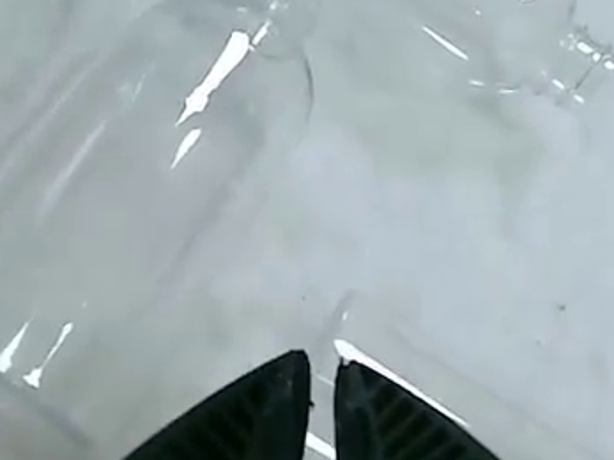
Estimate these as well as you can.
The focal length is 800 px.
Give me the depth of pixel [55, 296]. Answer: 7.0 in
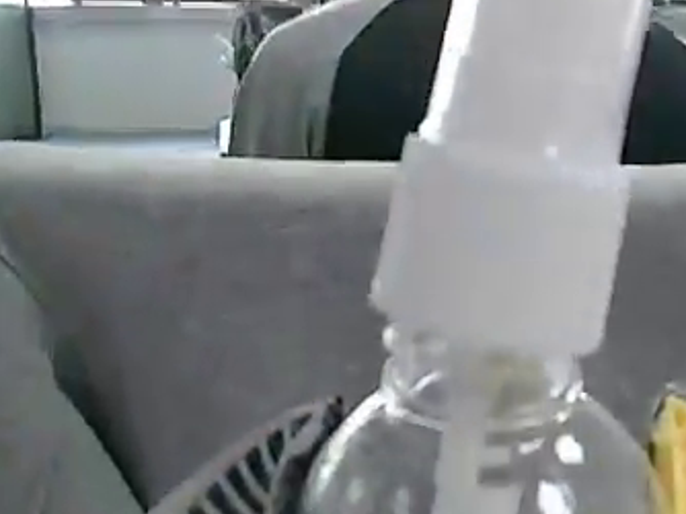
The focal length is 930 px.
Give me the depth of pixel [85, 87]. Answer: 90.1 in
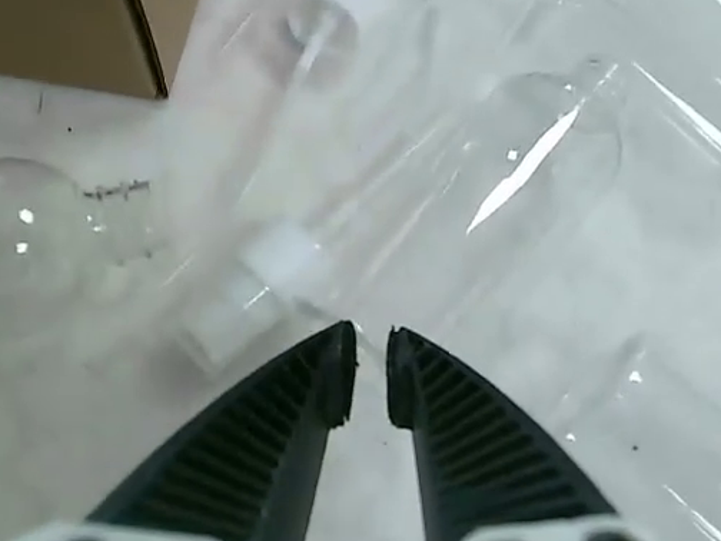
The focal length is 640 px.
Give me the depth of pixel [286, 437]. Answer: 4.1 in
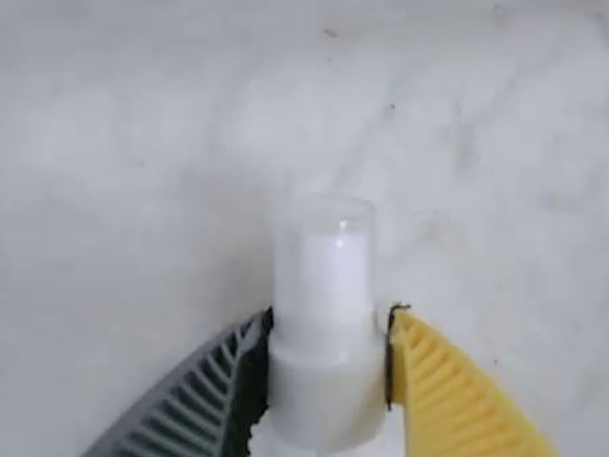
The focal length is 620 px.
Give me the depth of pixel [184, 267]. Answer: 6.5 in
